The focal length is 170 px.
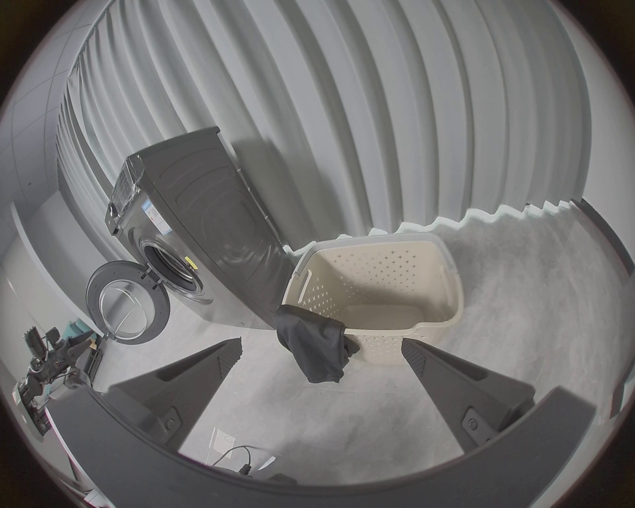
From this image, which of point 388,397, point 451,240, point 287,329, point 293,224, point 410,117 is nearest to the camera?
point 287,329

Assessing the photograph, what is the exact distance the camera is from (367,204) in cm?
90.6

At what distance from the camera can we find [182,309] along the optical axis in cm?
117.1

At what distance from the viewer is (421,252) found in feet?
1.41

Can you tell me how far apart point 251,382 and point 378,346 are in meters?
0.58

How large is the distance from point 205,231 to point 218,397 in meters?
0.74

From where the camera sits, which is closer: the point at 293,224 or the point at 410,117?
the point at 410,117

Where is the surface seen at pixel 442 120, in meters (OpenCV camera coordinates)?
(0.543, -0.581, 0.533)

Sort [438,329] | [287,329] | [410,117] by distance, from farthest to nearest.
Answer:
[410,117], [287,329], [438,329]

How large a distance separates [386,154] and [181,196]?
798 millimetres

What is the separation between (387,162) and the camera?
2.276 ft

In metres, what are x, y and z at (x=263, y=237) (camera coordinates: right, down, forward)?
(-0.253, -0.071, 0.761)

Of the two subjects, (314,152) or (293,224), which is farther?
(293,224)

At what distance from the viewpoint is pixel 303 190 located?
2.779ft

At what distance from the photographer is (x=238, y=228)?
0.63 m

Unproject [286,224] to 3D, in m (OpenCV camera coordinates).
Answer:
(-0.191, -0.171, 1.006)

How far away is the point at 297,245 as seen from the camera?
1103 mm

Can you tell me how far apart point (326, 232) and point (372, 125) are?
2.043ft

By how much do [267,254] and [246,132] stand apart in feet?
2.03

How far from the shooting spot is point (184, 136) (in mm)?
407

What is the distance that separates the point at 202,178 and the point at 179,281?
54.5cm

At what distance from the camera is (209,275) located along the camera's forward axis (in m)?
0.51

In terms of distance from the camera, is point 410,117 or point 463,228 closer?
point 410,117
